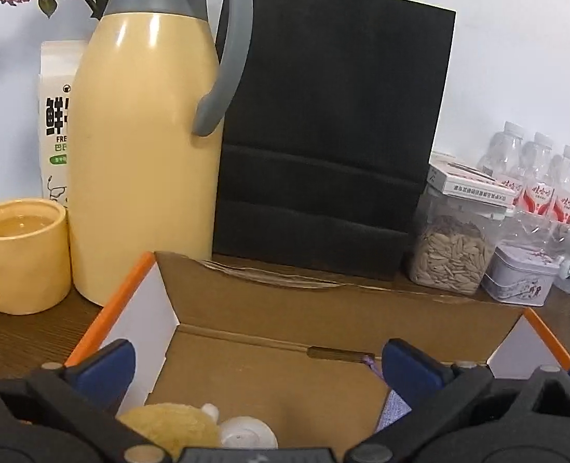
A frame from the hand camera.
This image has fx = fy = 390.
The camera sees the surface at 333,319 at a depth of 300 mm.
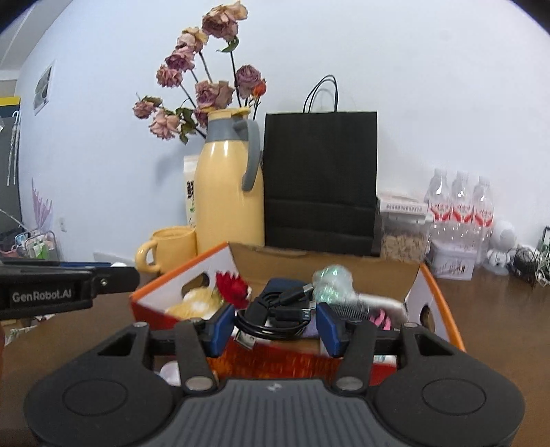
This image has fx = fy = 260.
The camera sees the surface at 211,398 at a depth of 50 mm.
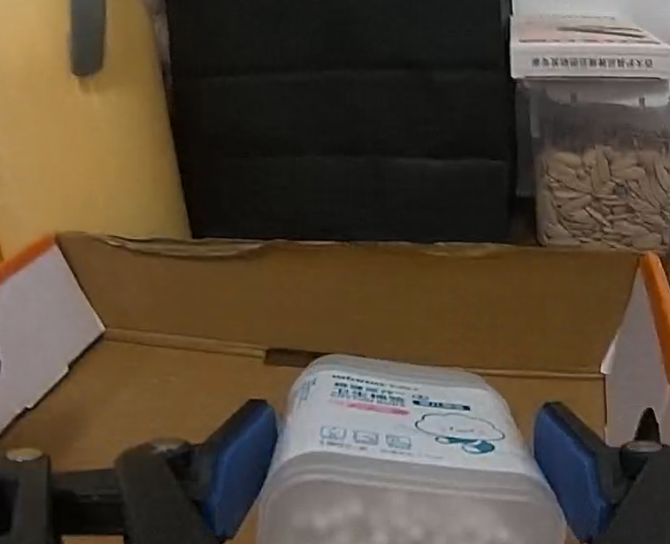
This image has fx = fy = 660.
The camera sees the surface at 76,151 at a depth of 373 mm.
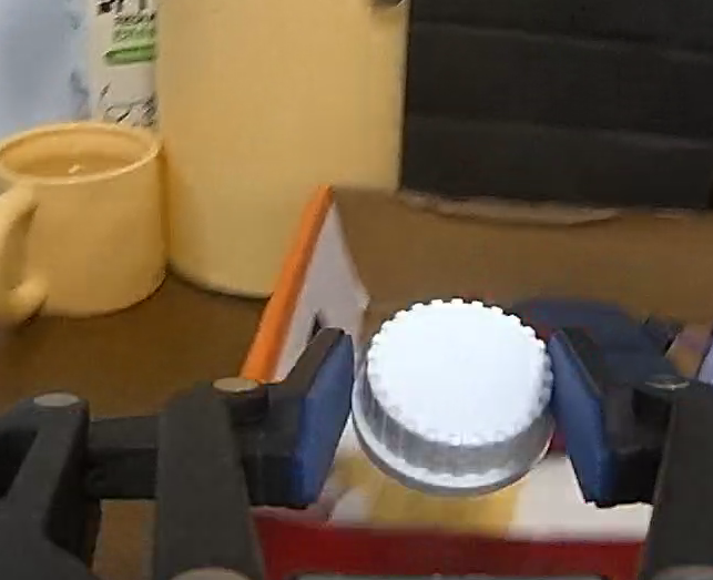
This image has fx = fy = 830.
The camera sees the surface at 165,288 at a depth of 448 mm.
